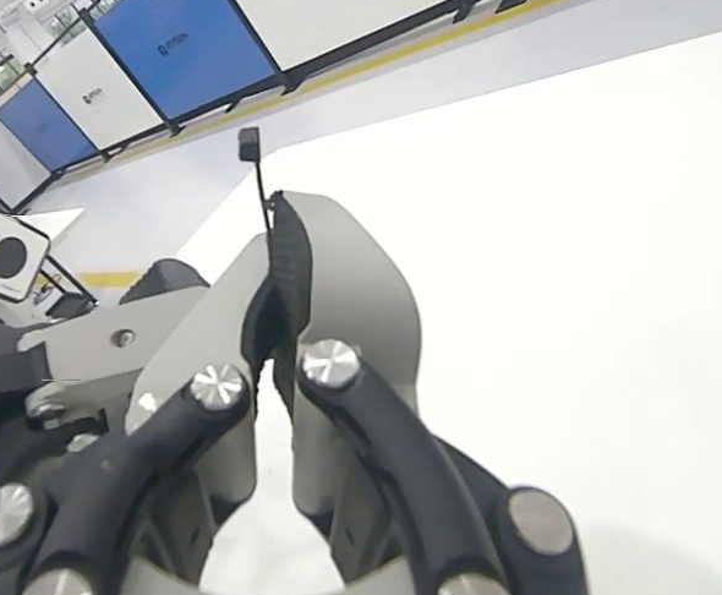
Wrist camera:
From the camera, how far is the spot at [471, 63]? Round it.
=> 2.0 m
From the camera, how far is the spot at [343, 99]? Round it.
=> 2.4 m
From the camera, how far is the spot at [461, 437]? Round it.
=> 0.3 m
From the camera, how far is the spot at [512, 31]? Round it.
=> 2.0 m
From the camera, how far is the spot at [278, 94]? Round it.
=> 3.0 m
Give me the direct distance from the spot at [343, 99] to the spot at [512, 31]. Round it.
=> 0.8 m
